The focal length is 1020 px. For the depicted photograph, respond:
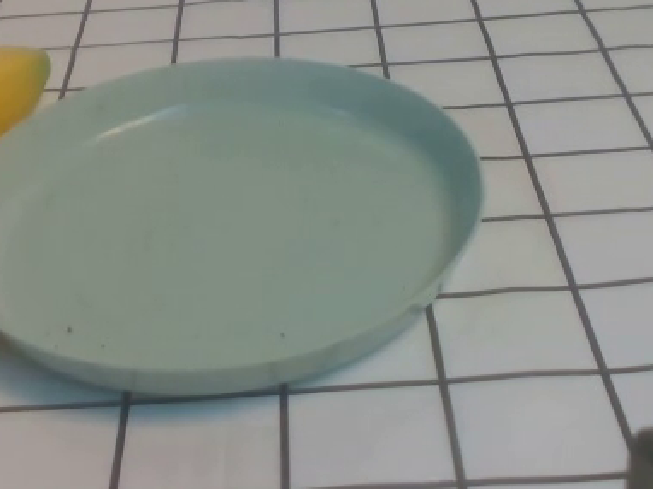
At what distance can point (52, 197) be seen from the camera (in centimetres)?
38.4

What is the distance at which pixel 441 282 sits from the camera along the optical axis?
326 millimetres

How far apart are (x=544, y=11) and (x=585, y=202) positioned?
157mm

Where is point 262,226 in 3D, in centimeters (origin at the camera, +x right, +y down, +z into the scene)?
(-2.3, -0.6, 37.0)

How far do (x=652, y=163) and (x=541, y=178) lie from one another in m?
0.045

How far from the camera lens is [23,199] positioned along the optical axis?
1.250ft

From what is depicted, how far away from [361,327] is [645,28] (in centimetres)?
26.4

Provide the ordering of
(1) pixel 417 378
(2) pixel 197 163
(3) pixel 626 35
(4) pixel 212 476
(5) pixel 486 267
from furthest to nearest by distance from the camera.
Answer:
(3) pixel 626 35 > (2) pixel 197 163 > (5) pixel 486 267 > (1) pixel 417 378 > (4) pixel 212 476

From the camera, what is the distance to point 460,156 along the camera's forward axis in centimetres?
38.0

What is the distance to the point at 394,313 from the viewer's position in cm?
31.1

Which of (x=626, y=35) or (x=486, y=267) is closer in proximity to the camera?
(x=486, y=267)

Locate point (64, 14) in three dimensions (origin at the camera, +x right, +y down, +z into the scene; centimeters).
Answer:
(-12.9, -11.2, 51.1)

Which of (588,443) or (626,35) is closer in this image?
(588,443)

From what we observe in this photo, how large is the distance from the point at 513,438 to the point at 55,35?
310mm

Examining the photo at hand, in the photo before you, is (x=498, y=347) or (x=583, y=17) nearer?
(x=498, y=347)

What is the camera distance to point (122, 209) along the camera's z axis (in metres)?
0.378

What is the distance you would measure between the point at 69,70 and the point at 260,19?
97 millimetres

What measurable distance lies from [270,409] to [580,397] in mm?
92

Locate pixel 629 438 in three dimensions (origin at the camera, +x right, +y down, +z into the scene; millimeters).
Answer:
(86, 55, 294)

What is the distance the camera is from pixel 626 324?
333mm

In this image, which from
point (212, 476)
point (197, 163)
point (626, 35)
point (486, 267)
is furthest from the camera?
point (626, 35)

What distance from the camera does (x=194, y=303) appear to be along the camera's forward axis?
0.338m

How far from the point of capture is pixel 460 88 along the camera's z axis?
17.80 inches
